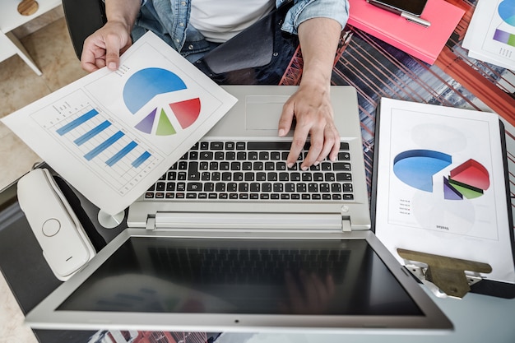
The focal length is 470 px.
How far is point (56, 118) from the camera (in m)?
0.650
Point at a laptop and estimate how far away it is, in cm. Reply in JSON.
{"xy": [249, 240], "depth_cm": 62.4}
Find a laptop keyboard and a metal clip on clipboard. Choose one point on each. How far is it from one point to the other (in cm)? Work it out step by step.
Laptop keyboard: pixel (253, 173), depth ≈ 67.9 cm
Metal clip on clipboard: pixel (443, 272), depth ≈ 63.5 cm
Difference in the image plane ≈ 28.8 cm
Depth difference = 67.9 − 63.5 = 4.4 cm
Straight-line distance = √(difference in the image plane² + depth difference²) = √(28.8² + 4.4²) = 29.1 cm
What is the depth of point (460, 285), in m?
0.629
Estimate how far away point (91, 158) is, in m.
0.635
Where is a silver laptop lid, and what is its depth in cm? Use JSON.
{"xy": [243, 285], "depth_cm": 53.7}
